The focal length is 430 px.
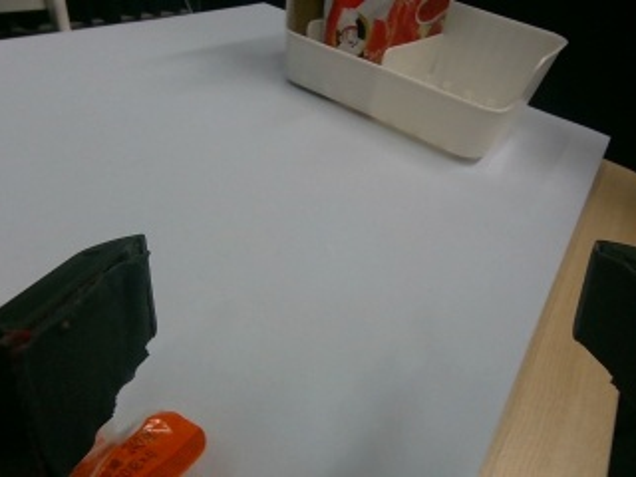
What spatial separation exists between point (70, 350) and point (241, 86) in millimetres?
381

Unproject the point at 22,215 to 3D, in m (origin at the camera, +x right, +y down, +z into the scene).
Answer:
(-0.159, -0.012, 0.232)

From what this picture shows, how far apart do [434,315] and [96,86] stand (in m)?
0.326

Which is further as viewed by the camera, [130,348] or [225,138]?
[225,138]

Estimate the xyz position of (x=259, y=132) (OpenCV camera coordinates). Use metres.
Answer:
(-0.047, -0.086, 0.346)

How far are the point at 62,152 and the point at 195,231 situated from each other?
0.116m

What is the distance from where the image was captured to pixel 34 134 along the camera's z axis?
29.1 centimetres

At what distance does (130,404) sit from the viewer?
165 millimetres

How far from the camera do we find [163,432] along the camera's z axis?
0.472 ft

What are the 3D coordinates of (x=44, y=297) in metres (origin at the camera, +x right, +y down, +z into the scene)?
(-0.041, 0.009, 0.064)

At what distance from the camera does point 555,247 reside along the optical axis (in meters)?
0.298

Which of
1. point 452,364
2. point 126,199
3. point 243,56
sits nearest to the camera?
point 452,364

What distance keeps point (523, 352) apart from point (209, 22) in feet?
1.699

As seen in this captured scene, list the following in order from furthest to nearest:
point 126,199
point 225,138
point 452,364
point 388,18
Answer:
point 388,18, point 225,138, point 126,199, point 452,364

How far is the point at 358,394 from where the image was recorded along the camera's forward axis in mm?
187

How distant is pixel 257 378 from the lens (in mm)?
184

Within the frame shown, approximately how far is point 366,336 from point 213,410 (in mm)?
79

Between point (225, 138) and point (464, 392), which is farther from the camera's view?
point (225, 138)

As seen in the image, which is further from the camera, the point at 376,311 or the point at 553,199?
the point at 553,199

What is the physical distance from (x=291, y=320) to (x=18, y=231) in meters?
0.149

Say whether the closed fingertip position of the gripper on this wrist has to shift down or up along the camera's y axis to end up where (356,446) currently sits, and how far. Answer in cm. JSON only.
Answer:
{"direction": "down", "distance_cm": 7.6}

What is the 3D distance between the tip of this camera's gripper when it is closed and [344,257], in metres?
0.140

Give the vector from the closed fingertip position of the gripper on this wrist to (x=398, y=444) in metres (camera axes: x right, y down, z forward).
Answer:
(0.021, 0.077, 0.061)

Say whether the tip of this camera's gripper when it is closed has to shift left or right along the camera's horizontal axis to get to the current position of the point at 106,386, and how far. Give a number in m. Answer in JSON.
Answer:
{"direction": "left", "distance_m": 0.048}

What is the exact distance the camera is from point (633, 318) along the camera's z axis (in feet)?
0.243

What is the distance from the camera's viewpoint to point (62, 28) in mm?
1572

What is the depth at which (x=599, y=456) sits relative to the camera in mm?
206
